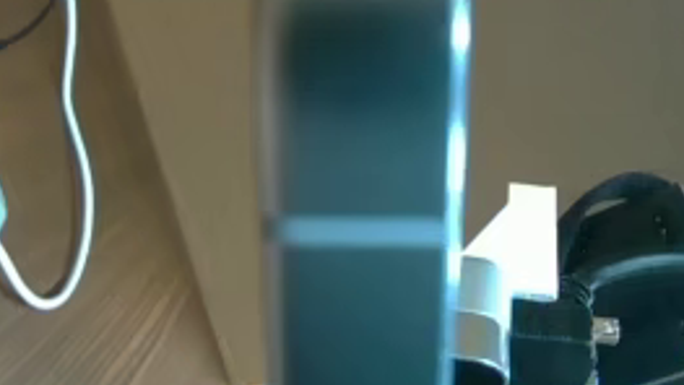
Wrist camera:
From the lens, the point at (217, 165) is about 103 cm away.
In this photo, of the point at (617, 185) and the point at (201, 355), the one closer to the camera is the point at (617, 185).
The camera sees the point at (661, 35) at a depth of 93 cm.
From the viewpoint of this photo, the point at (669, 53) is 94 cm away.
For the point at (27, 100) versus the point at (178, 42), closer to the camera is the point at (27, 100).
